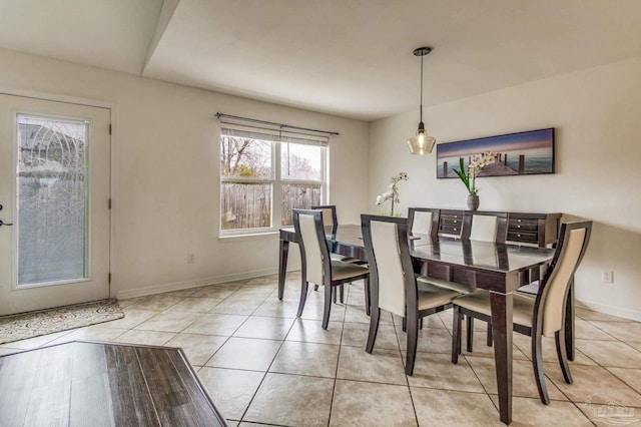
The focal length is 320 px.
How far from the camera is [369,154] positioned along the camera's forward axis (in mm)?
5445

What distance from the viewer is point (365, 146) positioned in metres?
5.41

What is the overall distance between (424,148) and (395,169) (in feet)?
7.45

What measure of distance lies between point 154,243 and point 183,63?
1.91m

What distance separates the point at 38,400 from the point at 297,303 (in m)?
2.35

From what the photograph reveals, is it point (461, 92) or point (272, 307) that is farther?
point (461, 92)

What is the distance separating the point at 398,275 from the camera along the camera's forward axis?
6.78 feet

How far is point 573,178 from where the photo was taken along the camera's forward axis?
3.25m

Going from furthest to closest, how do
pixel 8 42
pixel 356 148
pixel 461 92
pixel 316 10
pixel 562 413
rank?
pixel 356 148
pixel 461 92
pixel 8 42
pixel 316 10
pixel 562 413

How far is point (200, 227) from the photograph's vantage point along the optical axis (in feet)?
12.7

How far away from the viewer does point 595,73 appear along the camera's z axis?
3096 millimetres

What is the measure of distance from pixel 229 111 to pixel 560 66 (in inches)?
141

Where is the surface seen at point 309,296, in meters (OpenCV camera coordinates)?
(-0.12, 0.91, 3.53)

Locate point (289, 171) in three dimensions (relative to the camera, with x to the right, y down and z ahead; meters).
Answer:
(-0.44, -0.60, 4.64)

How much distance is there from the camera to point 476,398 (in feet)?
5.76

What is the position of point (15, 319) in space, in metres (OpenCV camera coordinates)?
(-2.65, 0.92, 2.79)

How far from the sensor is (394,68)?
3.13 metres

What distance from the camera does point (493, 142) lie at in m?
3.82

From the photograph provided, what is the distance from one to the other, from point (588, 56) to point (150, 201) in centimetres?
450

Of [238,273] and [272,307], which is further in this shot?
[238,273]

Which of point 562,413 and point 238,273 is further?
point 238,273

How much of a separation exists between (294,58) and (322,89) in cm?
88

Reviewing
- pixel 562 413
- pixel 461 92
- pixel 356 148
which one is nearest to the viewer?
pixel 562 413
